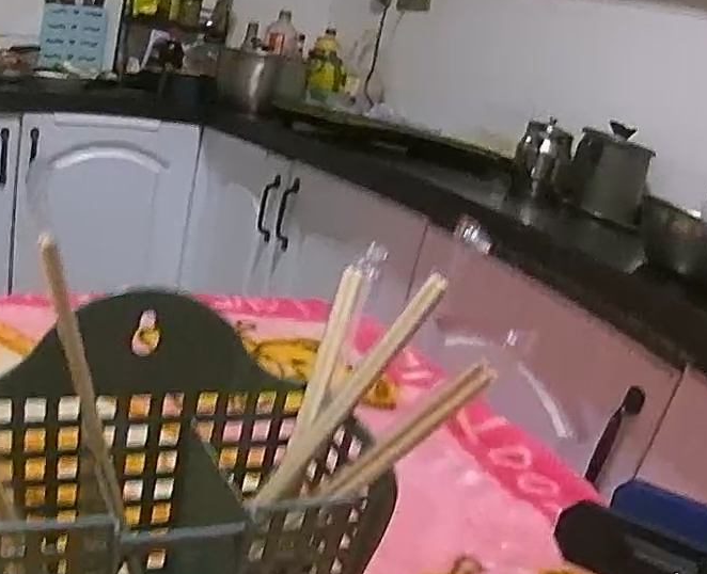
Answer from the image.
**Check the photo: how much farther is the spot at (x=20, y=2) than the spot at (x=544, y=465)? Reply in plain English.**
Estimated 106.5 cm.

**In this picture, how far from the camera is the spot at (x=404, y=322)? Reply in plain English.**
That's 27.8 cm.

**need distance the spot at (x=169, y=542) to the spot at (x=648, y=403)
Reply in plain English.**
Somewhere around 47.6 cm.

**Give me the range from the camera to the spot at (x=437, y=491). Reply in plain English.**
Close to 46.8 cm.

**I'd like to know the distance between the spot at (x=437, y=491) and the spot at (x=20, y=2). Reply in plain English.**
Best guess: 180.4 cm.

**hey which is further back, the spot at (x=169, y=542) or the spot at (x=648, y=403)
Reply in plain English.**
It would be the spot at (x=648, y=403).

